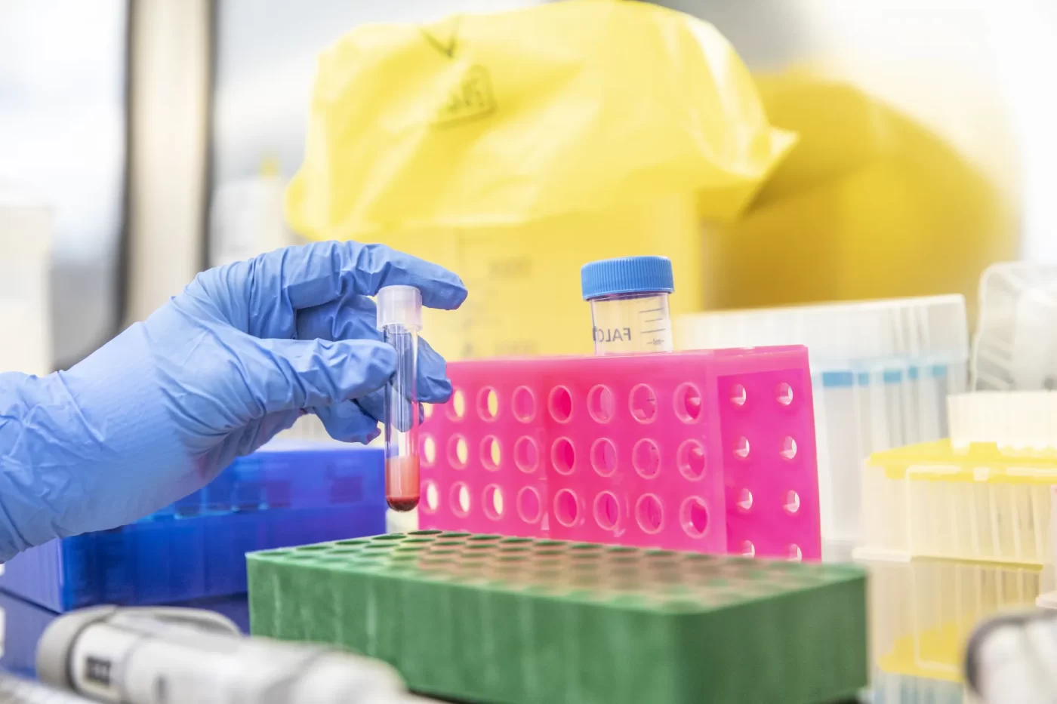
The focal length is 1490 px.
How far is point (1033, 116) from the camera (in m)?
0.732
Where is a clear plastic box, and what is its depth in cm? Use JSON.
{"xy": [858, 382], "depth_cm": 68.8}
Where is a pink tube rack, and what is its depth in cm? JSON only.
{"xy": [631, 451], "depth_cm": 52.7}
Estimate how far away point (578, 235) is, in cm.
74.1
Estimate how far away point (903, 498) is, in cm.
57.8
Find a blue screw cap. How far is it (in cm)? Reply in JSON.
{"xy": [627, 276], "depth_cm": 56.3}
